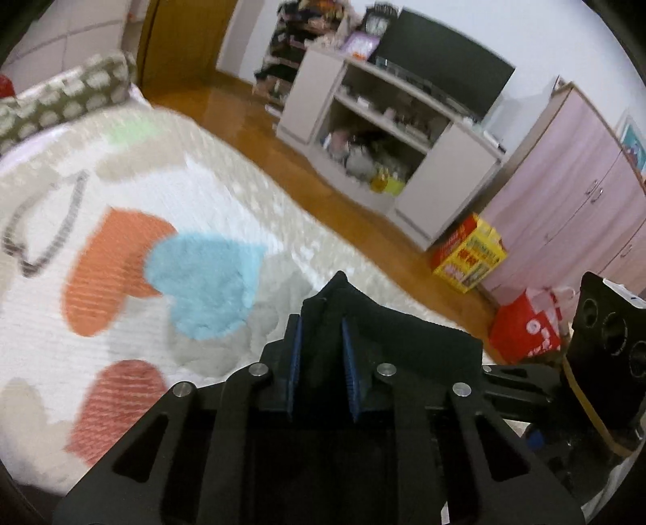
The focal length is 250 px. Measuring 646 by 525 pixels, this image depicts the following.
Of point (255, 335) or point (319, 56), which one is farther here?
point (319, 56)

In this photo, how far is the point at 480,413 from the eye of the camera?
53 millimetres

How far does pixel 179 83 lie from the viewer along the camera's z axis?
1763 mm

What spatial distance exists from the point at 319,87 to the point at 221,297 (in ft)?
4.57

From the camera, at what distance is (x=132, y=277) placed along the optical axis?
14.6 cm

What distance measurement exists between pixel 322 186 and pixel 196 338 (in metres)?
1.27

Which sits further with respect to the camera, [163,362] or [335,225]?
[335,225]

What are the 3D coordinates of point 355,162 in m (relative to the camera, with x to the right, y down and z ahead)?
(0.196, -0.550, 1.271)

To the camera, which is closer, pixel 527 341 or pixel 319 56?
pixel 527 341

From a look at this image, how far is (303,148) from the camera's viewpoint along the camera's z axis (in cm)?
142.9

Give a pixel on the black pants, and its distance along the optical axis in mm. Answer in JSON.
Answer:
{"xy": [387, 323], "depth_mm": 131}

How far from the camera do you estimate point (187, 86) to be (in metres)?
1.75

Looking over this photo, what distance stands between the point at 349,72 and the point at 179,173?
128.6 cm

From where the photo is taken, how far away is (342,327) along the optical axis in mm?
114

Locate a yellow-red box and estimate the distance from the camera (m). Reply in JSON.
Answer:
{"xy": [468, 254], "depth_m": 1.004}

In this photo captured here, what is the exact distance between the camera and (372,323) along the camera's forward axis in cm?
12.9

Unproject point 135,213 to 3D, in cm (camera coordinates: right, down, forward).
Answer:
(-16.4, -4.4, 17.3)

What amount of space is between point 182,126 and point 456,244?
1.14m

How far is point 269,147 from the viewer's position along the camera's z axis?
1.42 metres

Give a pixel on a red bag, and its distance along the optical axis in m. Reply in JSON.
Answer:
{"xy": [524, 327], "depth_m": 0.858}

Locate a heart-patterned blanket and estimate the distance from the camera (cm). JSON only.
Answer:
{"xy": [121, 225], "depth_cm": 16.2}
